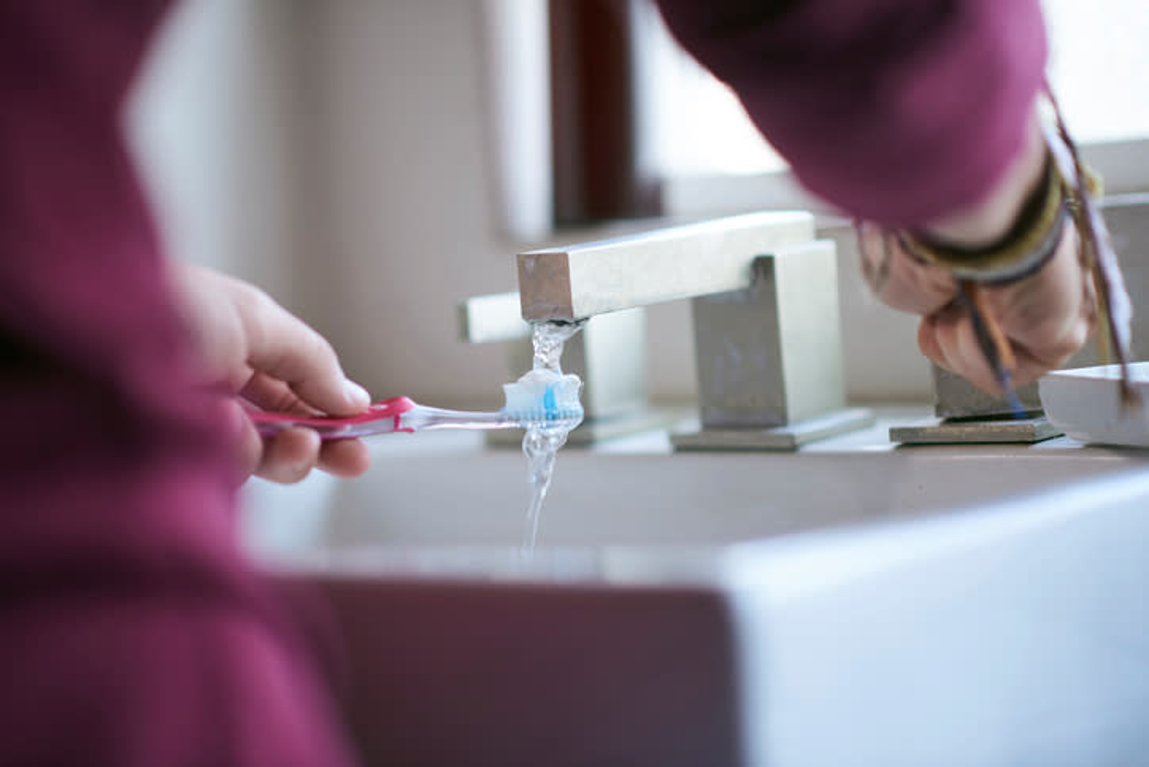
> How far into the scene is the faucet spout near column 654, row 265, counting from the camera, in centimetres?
74.9
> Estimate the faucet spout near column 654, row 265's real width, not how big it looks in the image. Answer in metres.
0.026
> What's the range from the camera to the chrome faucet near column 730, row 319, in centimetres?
84.4
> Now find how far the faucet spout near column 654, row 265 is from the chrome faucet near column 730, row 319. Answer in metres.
0.103
